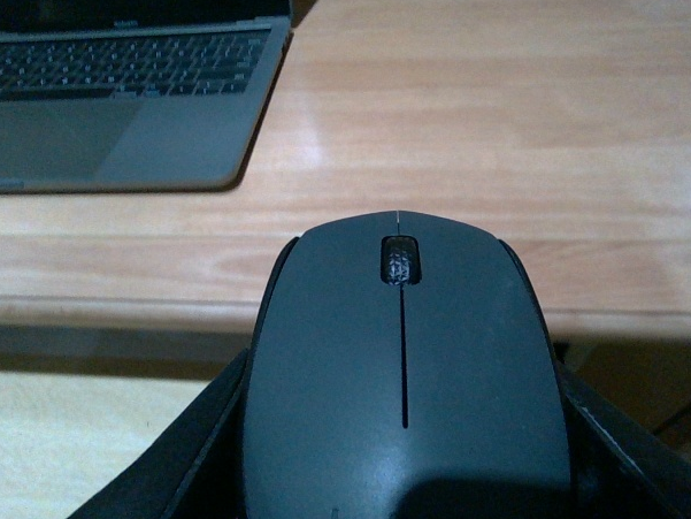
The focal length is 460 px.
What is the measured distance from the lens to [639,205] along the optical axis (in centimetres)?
23.0

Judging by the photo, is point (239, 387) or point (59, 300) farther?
point (59, 300)

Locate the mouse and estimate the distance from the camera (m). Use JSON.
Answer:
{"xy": [402, 382], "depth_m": 0.075}

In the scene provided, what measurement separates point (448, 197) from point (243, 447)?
19.6cm

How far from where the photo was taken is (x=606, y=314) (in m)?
0.191

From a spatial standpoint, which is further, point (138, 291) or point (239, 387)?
point (138, 291)

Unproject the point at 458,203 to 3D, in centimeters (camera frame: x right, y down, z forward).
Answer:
(5.9, -3.0, 24.0)

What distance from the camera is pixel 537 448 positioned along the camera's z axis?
71mm

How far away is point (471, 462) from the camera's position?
0.068 metres

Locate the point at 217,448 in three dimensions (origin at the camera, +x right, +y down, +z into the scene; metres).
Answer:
(-0.020, 0.030, 0.072)

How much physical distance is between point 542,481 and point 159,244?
0.217m

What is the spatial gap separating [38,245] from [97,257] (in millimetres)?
39

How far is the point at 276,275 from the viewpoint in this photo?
0.316ft

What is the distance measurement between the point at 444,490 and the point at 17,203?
0.997 ft

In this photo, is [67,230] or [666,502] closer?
[666,502]

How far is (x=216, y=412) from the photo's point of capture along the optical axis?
0.075 meters

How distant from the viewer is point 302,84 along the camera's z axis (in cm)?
33.4

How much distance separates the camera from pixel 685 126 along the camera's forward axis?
10.54 inches
